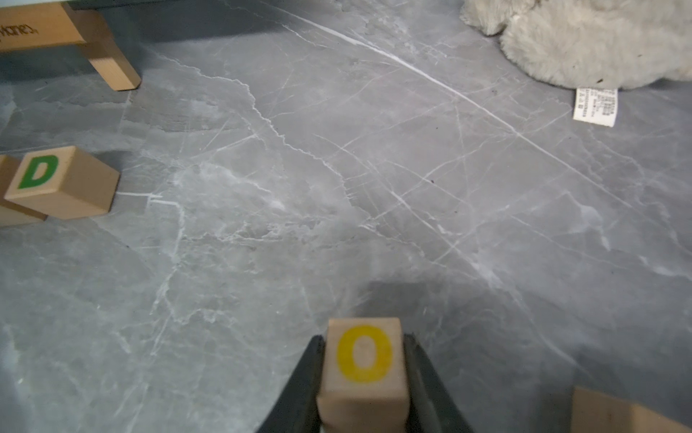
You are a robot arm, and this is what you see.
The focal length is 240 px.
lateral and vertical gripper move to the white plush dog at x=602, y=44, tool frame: right by 15 cm; up by 11 cm
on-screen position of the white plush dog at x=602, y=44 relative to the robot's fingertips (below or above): above
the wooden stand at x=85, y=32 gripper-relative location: left by 18 cm; up by 12 cm; forward by 13 cm
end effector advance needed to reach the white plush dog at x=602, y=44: 11 cm
